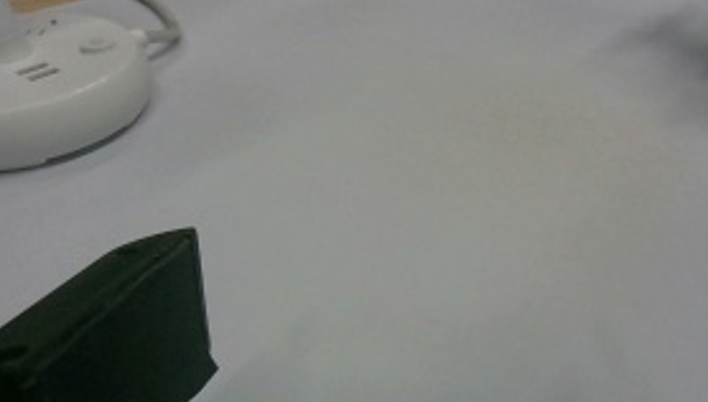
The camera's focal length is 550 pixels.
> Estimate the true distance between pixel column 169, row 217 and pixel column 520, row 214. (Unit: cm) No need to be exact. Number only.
15
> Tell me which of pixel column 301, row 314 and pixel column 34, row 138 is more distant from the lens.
pixel column 34, row 138
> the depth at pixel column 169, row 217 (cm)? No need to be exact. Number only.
24
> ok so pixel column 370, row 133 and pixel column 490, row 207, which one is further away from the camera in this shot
pixel column 370, row 133
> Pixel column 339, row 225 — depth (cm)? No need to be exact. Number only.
23
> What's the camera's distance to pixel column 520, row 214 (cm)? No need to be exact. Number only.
23
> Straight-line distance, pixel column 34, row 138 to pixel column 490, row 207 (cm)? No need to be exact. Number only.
20
